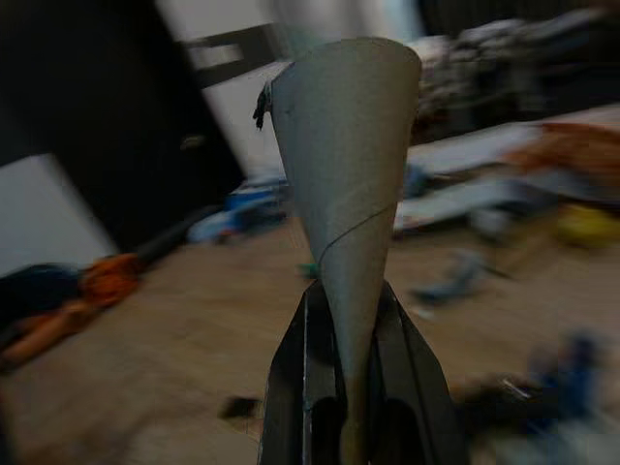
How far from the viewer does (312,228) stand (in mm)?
84

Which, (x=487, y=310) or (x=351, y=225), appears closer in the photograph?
(x=351, y=225)

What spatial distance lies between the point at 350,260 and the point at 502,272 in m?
0.329

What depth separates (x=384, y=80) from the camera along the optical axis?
0.085 metres

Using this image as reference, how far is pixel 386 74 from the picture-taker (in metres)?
0.086

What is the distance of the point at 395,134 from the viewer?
0.085m

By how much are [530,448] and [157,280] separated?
827 millimetres

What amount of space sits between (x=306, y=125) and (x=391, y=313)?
4.4cm

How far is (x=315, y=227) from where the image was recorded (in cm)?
8.3

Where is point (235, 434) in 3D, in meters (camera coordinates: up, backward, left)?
(-0.167, -0.317, 0.058)

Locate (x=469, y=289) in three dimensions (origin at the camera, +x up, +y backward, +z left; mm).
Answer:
(-57, -361, -150)

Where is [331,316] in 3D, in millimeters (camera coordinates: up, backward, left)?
(-18, -78, -5)

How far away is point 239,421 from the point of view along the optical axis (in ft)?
1.078

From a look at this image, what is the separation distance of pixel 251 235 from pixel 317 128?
0.820 meters

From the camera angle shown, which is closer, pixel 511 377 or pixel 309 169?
pixel 309 169

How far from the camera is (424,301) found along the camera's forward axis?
36.8 cm

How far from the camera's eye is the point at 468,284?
367 millimetres

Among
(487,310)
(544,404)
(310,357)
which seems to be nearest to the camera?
(310,357)

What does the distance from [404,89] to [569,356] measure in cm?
23.5

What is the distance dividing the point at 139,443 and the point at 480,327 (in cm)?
31.7

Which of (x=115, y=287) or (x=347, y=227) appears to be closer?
(x=347, y=227)

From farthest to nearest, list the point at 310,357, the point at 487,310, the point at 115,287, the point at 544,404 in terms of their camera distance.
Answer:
1. the point at 115,287
2. the point at 487,310
3. the point at 544,404
4. the point at 310,357

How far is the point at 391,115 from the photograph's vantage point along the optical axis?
0.085 metres
